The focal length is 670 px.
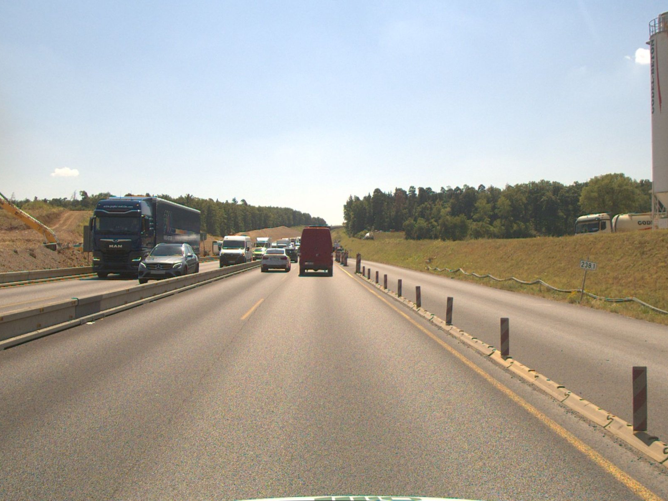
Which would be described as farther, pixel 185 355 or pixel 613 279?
pixel 613 279

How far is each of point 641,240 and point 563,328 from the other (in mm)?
17019

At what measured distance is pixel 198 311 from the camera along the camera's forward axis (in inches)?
639

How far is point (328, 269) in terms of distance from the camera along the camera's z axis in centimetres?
3926

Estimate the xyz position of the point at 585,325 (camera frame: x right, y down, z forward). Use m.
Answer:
(5.29, 1.50, 14.21)

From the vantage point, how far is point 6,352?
970cm

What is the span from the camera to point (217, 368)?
339 inches

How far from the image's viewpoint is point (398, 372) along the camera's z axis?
8.41 m

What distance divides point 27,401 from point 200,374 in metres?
2.15

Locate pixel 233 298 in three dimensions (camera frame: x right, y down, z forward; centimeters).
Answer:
(-299, 137, 2010)

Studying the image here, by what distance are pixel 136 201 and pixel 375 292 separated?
53.6 feet

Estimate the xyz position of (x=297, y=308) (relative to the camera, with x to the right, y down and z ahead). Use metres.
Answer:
(-0.94, 1.42, 17.32)

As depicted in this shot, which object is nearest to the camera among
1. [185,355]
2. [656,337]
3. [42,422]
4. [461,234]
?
[42,422]

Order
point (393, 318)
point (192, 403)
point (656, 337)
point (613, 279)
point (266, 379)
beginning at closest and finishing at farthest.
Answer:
point (192, 403) → point (266, 379) → point (656, 337) → point (393, 318) → point (613, 279)

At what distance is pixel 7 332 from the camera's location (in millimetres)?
10069

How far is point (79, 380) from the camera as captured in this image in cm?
781

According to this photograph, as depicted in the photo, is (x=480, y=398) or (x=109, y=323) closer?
(x=480, y=398)

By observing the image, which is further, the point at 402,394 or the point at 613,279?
the point at 613,279

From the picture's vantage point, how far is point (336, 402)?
687cm

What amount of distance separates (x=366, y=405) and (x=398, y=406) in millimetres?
313

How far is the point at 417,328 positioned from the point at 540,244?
99.2 ft

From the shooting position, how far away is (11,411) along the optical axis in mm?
6255

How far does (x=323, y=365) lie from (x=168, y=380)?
2.03 m
